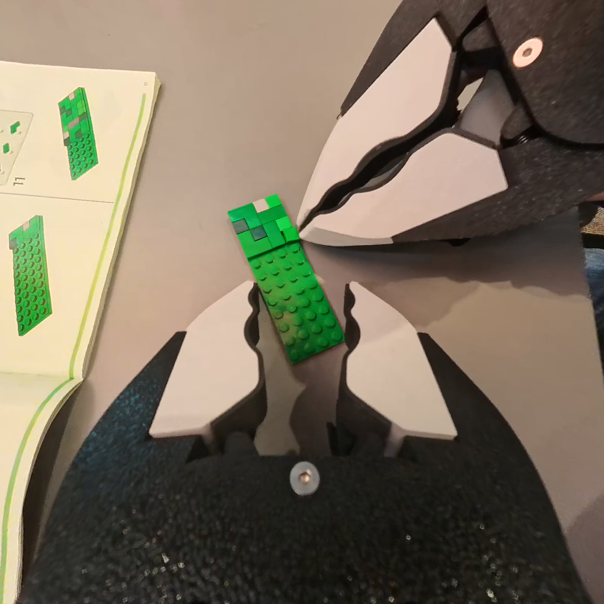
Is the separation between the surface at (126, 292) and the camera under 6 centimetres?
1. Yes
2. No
2
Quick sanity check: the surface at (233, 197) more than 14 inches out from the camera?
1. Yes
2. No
2
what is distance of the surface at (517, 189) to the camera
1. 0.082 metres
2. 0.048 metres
1
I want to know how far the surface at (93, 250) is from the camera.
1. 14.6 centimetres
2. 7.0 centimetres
1
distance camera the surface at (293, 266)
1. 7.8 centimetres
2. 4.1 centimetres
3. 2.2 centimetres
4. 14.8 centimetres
4
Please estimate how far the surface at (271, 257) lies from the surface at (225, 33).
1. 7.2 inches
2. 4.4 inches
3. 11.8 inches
1
